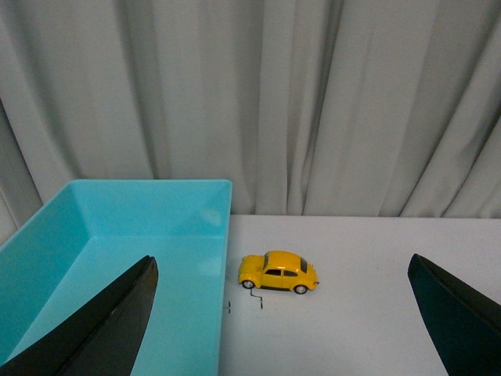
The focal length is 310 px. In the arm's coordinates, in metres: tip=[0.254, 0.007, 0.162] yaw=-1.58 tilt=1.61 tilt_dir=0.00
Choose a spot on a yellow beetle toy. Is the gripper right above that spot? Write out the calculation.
Yellow beetle toy: pixel (277, 272)
Going straight down, the gripper lands: below the image
Gap right in the image ≈ 0.029 m
Gap up in the image ≈ 0.222 m
Image right, in the arm's axes = (cos(yaw), sin(yaw)) = (cos(-1.58), sin(-1.58)) = (-0.009, -1.000)
Image up, in the arm's axes = (-sin(yaw), cos(yaw)) = (1.000, -0.009)
Move = gap right × image right + gap up × image up = 0.029 × (-0.009, -1.000) + 0.222 × (1.000, -0.009) = (0.222, -0.031) m
Goal = tip + move = (0.254, 0.007) + (0.222, -0.031) = (0.476, -0.024) m
Distance to move = √(0.222² + (-0.031)²) = 0.224 m
Lined up (within 0.02 m)? 0.224 ≥ 0.02, so no
